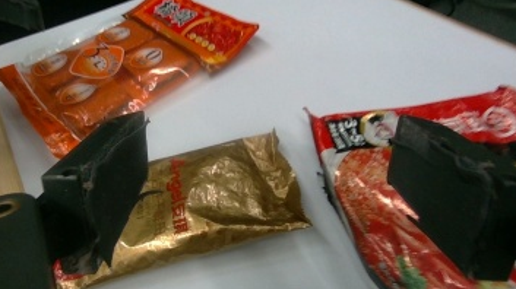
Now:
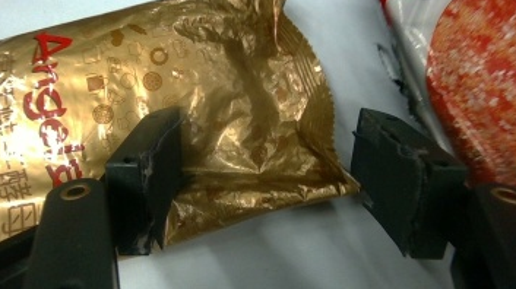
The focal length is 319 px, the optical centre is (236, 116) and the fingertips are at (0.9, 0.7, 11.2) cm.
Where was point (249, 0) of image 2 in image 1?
[260, 148]
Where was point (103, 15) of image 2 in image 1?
[197, 150]
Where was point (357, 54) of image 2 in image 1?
[311, 173]
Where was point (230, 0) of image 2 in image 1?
[250, 145]
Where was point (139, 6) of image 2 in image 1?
[212, 146]
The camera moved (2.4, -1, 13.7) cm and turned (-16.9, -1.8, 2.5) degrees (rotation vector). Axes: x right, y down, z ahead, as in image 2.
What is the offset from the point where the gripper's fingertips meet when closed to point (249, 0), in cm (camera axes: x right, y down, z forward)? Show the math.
Match in image 1: (260, 148)
Lens distortion: small
With the camera's turn undone = (260, 148) rotated by (16.9, 1.8, -2.5) degrees = (270, 52)
Shift in y = 52 - 0 = 52 px
Pixels from centre = 52 - 116 = -64 px
Depth = (focal length * move down - pixels from centre * move ahead) / shift = (319 * (-1) - (-64) * 13.7) / 52 = (-319 - (-876.8)) / 52 = 557.8 / 52 = 10.7 cm
Right of the camera = (x - centre x) * depth / focal length = (249 - 236) * 10.7 / 319 = 0.4 cm
Down from the camera = (y - centre y) * depth / focal length = (0 - 116) * 10.7 / 319 = -3.9 cm
From the fingertips = (right, down, depth) - fingertips = (0.4, -3.9, 10.7) - (0.9, 0.7, 11.2) = (-0.5, -4.6, -0.5) cm
Would closing now pinch that exact spot? no
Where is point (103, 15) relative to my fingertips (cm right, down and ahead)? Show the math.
Match in image 1: (197, 150)
Lens distortion: small
With the camera's turn undone = (197, 150) rotated by (16.9, 1.8, -2.5) degrees = (206, 57)
Shift in x = 206 - 103 = 103 px
Pixels from centre = 206 - 236 = -30 px
Depth = (focal length * move right - pixels from centre * move ahead) / shift = (319 * 2.4 - (-30) * 13.7) / 103 = (765.6 - (-411)) / 103 = 1176.6 / 103 = 11.4 cm
Right of the camera = (x - centre x) * depth / focal length = (103 - 236) * 11.4 / 319 = -4.8 cm
Down from the camera = (y - centre y) * depth / focal length = (15 - 116) * 11.4 / 319 = -3.6 cm
From the fingertips = (right, down, depth) - fingertips = (-4.8, -3.6, 11.4) - (0.9, 0.7, 11.2) = (-5.7, -4.3, 0.2) cm
Would closing now pinch that exact spot? no
